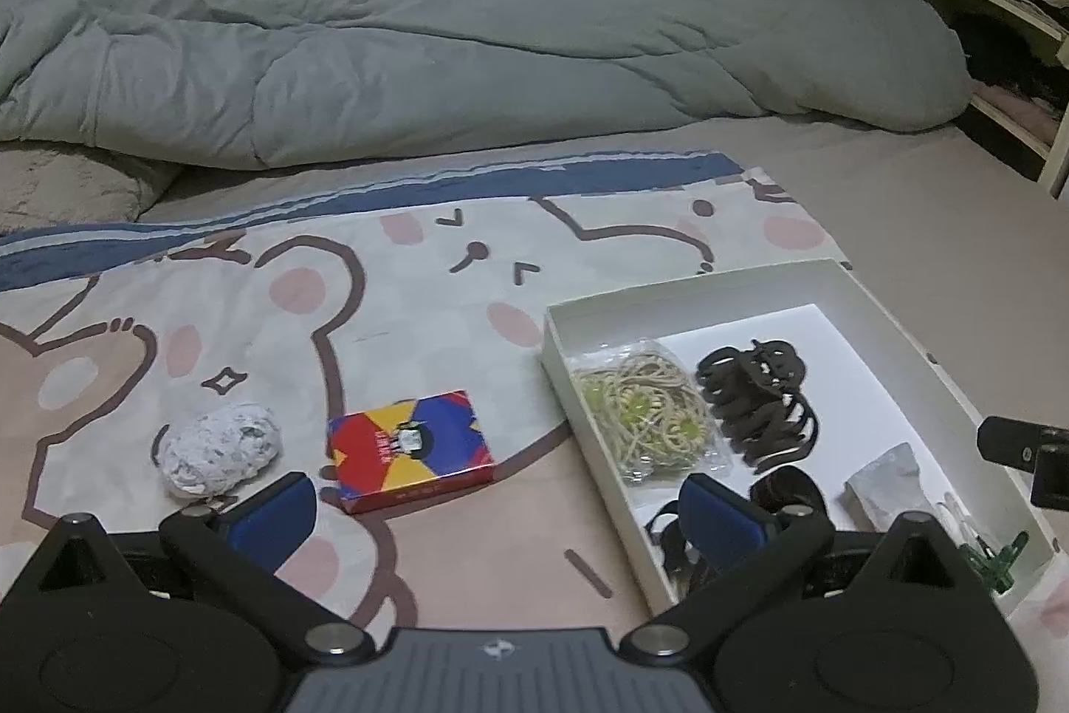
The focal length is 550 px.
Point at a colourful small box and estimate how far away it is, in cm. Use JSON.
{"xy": [410, 448], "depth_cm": 31.9}
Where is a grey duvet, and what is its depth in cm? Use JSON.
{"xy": [217, 48], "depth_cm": 52.4}
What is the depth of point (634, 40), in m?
0.637
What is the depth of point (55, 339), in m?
0.374
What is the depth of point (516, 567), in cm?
28.4
